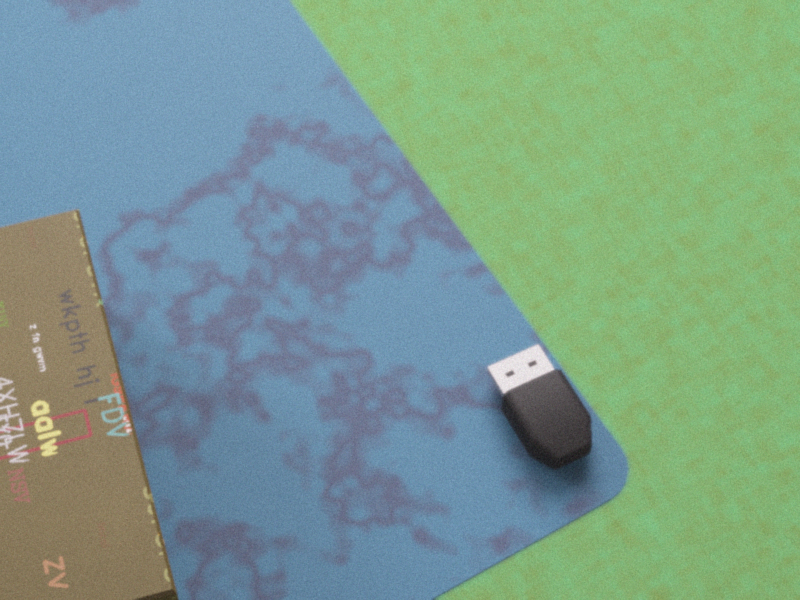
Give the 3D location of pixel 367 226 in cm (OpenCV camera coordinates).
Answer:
(-0.8, -1.9, 49.4)

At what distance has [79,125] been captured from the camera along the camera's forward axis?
1.677 ft

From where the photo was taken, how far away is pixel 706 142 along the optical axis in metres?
1.443

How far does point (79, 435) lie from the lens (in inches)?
16.25

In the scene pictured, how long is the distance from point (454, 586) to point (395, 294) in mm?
80

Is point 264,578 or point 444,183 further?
point 444,183

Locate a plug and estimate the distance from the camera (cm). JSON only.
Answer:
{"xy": [542, 408], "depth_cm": 45.6}

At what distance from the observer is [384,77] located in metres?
1.475

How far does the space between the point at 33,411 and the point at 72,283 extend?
0.109ft

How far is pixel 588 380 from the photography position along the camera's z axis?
4.377 ft

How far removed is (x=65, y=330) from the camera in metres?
0.427

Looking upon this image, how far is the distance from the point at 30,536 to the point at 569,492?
0.423ft

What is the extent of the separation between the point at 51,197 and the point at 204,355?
63 millimetres

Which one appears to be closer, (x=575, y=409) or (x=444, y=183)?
(x=575, y=409)

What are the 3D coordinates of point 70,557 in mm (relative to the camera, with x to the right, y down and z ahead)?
(-68, 53, 398)

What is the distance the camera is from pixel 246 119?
0.512 meters

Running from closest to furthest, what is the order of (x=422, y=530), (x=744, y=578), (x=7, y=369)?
(x=7, y=369), (x=422, y=530), (x=744, y=578)

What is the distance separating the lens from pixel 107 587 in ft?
1.293
